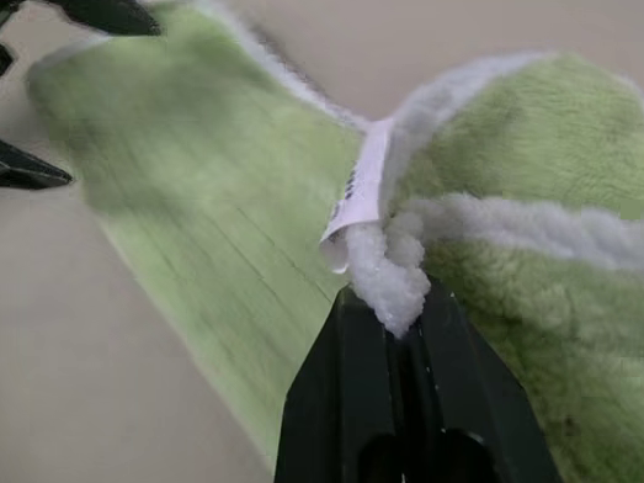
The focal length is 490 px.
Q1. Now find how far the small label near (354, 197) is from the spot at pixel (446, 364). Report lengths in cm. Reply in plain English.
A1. Taking depth into account, the spot at pixel (446, 364) and the small label near (354, 197) are 3.8 cm apart.

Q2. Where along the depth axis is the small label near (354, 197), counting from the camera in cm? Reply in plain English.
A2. In this image, the depth of the small label near (354, 197) is roughly 9.2 cm.

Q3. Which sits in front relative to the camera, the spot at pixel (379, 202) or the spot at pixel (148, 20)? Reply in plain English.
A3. Out of the spot at pixel (379, 202) and the spot at pixel (148, 20), closest to the camera is the spot at pixel (379, 202).

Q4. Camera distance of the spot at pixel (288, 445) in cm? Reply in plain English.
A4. The camera sees the spot at pixel (288, 445) at a depth of 6.0 cm.

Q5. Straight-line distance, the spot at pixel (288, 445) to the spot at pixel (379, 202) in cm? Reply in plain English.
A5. The spot at pixel (288, 445) and the spot at pixel (379, 202) sit about 4.7 cm from each other.

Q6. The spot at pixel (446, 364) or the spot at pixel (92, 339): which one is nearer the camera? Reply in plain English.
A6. Measured from the camera, the closer of the spot at pixel (446, 364) and the spot at pixel (92, 339) is the spot at pixel (446, 364).

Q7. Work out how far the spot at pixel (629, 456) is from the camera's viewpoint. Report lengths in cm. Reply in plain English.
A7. The depth of the spot at pixel (629, 456) is 7.9 cm.

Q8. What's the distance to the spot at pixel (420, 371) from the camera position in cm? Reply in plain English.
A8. The spot at pixel (420, 371) has a depth from the camera of 6.6 cm.

